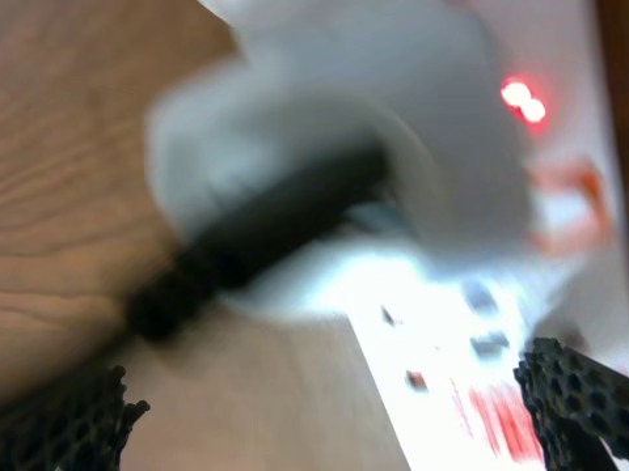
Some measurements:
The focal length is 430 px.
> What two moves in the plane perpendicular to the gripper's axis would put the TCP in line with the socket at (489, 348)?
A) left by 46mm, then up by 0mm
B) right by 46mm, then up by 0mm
B
